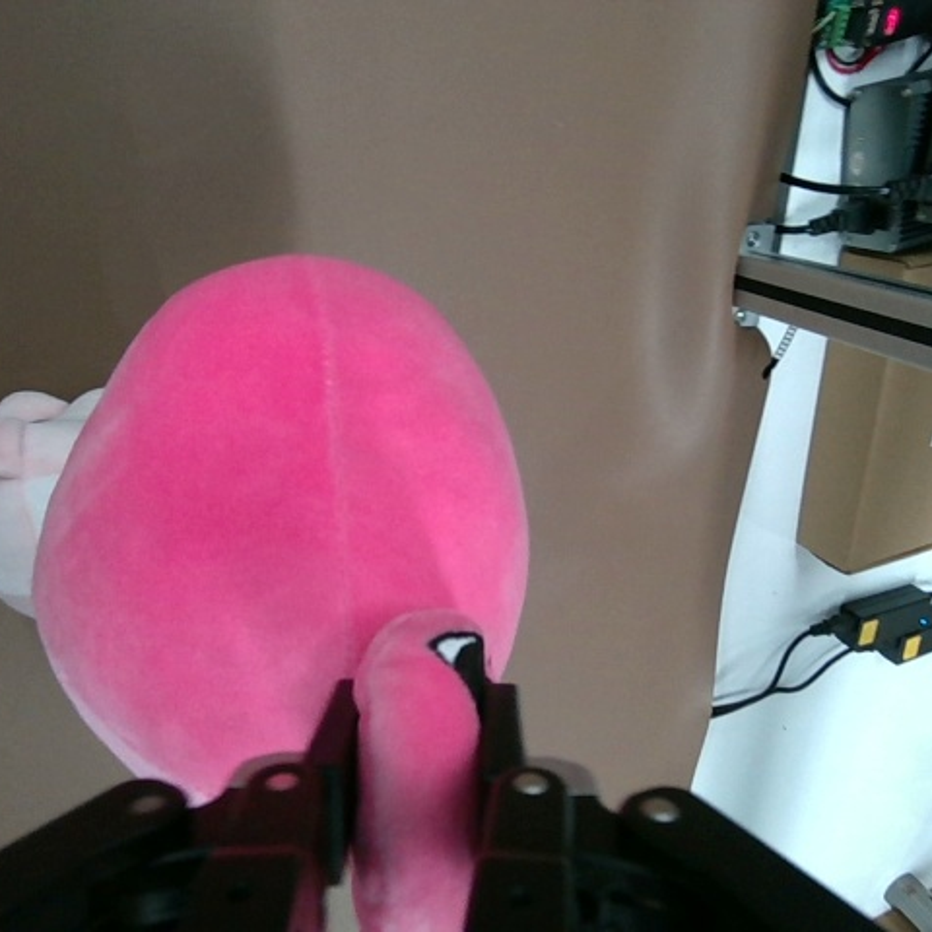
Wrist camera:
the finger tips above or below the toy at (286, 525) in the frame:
below
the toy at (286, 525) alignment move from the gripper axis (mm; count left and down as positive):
33, -49
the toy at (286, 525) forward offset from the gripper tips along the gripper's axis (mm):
15
